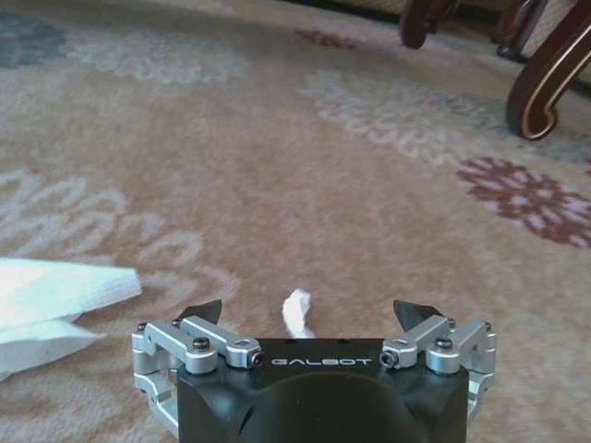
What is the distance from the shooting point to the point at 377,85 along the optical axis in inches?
30.93

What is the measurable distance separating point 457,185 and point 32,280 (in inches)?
18.64

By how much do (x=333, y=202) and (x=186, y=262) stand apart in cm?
17.8

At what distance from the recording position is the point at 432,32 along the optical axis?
5.125 ft

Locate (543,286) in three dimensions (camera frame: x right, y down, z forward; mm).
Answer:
(247, 61, 349)

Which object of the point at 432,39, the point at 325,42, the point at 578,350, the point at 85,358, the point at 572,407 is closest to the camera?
the point at 85,358

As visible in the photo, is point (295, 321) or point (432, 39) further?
point (432, 39)

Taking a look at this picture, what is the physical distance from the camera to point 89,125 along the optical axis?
1.419 ft

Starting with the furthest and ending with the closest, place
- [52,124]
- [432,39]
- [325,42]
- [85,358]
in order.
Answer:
[432,39], [325,42], [52,124], [85,358]

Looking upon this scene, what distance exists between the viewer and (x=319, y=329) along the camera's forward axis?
0.870 ft

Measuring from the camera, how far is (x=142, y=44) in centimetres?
70.7

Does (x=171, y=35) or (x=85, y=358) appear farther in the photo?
(x=171, y=35)

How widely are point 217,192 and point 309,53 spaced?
0.663m

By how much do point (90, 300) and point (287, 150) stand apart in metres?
0.313

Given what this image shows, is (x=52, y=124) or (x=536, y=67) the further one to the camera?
(x=536, y=67)

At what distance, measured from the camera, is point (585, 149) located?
706mm

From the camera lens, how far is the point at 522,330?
300 millimetres

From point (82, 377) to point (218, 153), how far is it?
0.961ft

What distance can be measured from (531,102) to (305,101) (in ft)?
1.351

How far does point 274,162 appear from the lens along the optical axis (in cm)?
44.5

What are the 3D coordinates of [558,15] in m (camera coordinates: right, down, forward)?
(0.905, -0.711, 1.212)

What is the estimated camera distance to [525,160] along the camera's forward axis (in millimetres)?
604

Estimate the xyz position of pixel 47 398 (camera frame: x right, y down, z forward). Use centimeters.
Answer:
(-12.9, 9.2, 18.9)
